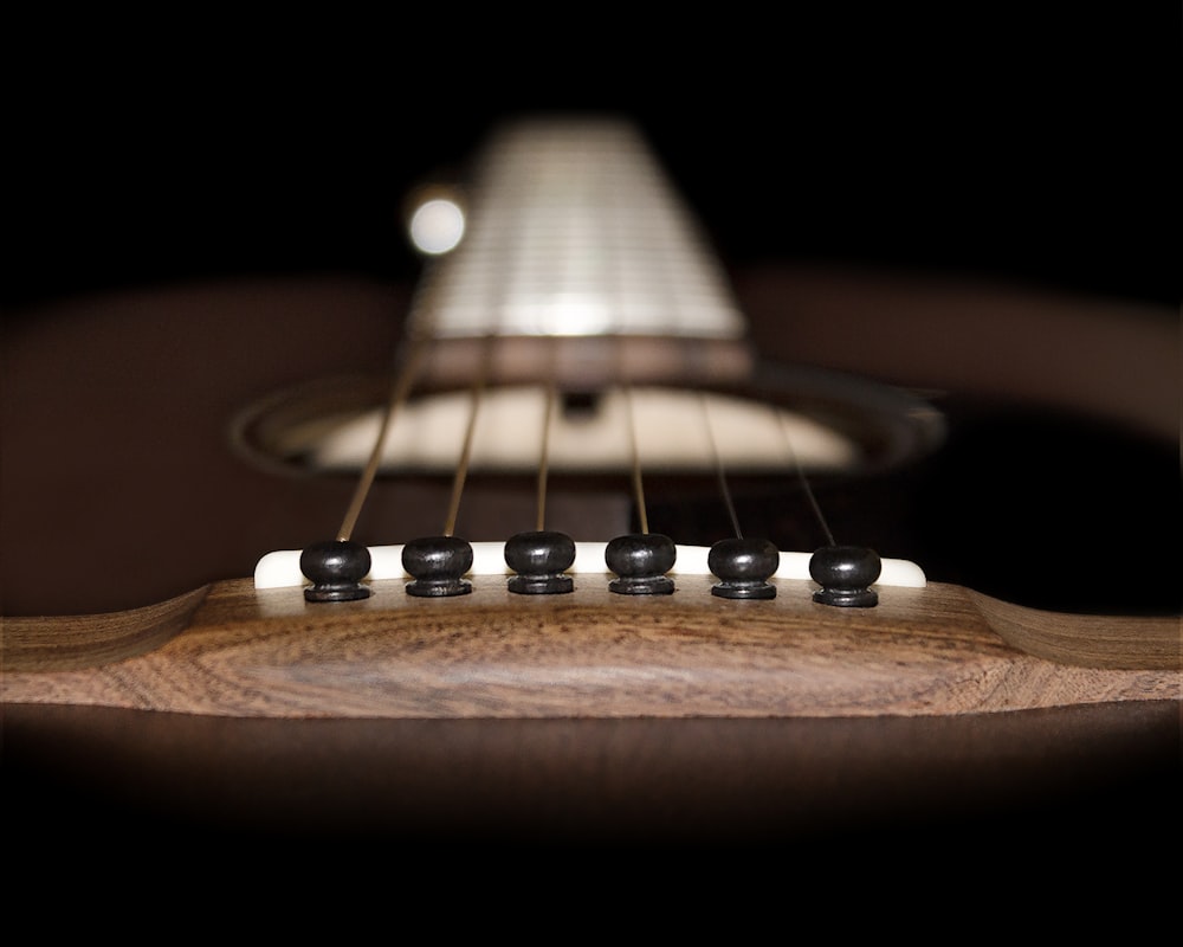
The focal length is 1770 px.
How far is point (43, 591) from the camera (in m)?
0.220
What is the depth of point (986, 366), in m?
0.293
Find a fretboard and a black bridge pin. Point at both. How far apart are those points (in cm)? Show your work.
Fretboard: at (575, 244), depth ≈ 33.2 cm
Black bridge pin: at (846, 575), depth ≈ 19.6 cm
Offset across the image ≈ 6.3 cm
Depth offset = 33.2 − 19.6 = 13.6 cm
Total distance = √(offset across the image² + depth offset²) = √(6.3² + 13.6²) = 15.0 cm
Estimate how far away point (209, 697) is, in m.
0.187
